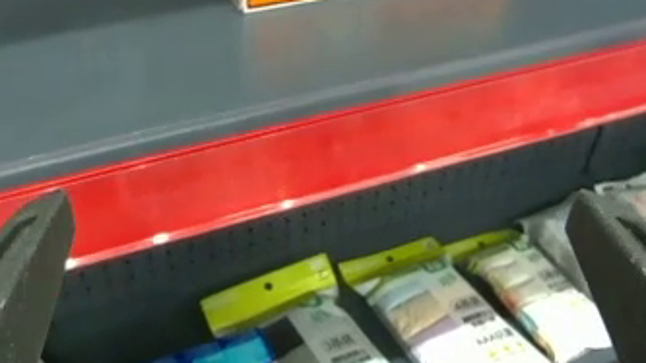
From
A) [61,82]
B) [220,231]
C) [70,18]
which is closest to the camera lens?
[61,82]

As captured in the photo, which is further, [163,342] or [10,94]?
[163,342]

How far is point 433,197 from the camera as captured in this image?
0.807 m

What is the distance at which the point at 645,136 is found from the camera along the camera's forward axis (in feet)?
3.016

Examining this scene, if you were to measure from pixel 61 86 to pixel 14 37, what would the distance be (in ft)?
0.241

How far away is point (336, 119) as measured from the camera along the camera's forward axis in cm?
30.4

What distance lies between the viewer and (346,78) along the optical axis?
12.43 inches

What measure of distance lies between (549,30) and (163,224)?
0.760ft

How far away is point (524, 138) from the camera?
35.4 cm

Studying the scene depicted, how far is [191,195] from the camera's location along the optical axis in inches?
11.26

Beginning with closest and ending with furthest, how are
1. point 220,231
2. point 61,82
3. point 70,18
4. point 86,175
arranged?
point 86,175, point 61,82, point 70,18, point 220,231

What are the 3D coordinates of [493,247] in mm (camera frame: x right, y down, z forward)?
(211, 83, 802)

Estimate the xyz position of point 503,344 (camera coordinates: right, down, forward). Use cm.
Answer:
(19.0, 17.2, 67.3)

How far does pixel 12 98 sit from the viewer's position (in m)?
0.307

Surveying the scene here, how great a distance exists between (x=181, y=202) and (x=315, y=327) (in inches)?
16.29

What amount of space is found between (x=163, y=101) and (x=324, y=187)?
0.087 metres

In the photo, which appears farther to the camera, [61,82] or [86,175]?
[61,82]

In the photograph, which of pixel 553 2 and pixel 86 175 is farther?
pixel 553 2

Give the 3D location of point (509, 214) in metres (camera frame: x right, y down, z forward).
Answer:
(0.248, 0.046, 0.870)

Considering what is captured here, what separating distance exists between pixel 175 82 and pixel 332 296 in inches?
17.93

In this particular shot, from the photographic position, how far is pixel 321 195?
1.024 feet

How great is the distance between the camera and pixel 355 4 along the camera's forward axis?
1.286 feet

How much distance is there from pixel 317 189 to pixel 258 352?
254mm
